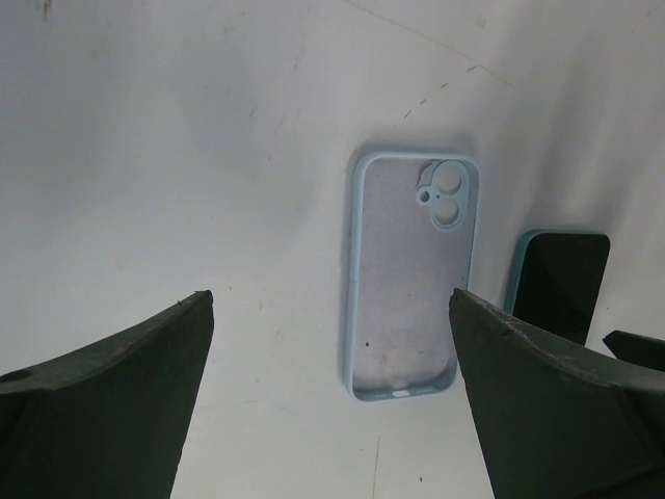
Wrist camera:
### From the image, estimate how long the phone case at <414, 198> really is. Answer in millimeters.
158

